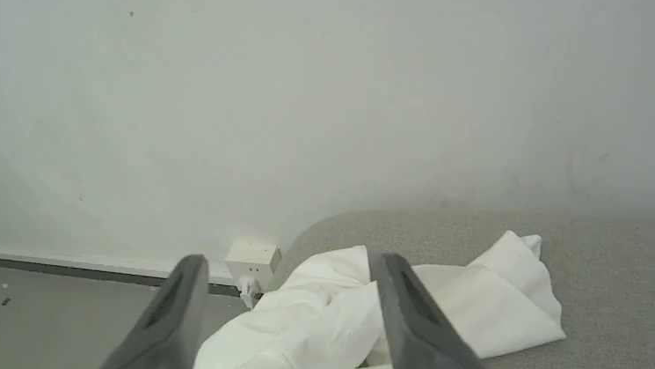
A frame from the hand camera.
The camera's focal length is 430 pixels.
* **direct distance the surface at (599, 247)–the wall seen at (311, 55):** 36.4 centimetres.
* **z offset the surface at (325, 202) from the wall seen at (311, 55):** 14.7 centimetres.
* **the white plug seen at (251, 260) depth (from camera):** 79.4 centimetres.
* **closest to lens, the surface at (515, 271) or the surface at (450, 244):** The surface at (515, 271).
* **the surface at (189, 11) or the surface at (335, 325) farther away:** The surface at (189, 11).
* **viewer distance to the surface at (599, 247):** 41.1 centimetres.
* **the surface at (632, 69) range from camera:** 42.6 centimetres.
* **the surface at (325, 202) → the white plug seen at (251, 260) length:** 21.6 centimetres.
